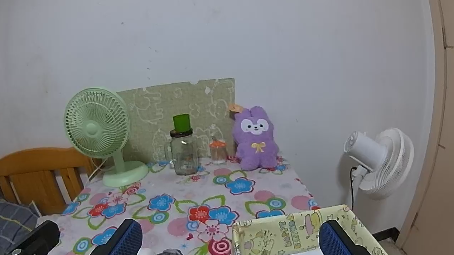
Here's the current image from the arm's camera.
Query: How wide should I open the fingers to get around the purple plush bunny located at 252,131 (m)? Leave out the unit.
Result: 0.123
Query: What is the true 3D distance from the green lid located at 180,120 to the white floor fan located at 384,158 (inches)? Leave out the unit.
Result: 28.5
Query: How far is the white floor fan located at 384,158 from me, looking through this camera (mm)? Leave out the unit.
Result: 668
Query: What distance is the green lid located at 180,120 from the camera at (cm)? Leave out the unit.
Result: 64.9
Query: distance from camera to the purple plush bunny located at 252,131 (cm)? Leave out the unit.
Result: 70.6
